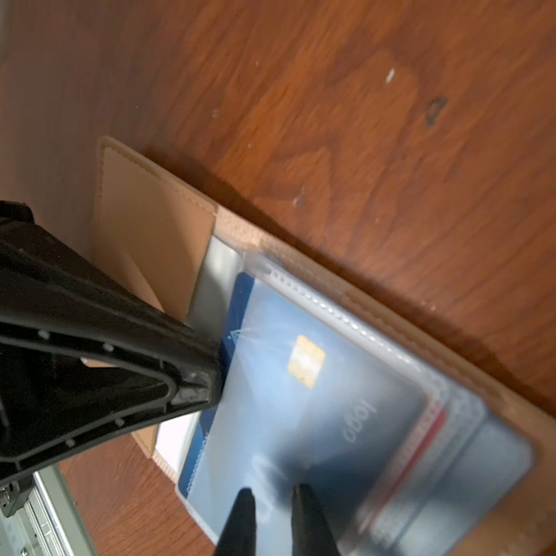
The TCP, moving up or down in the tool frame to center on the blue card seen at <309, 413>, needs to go 2 centimeters up.
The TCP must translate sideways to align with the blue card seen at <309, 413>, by 1 centimeter to the right.
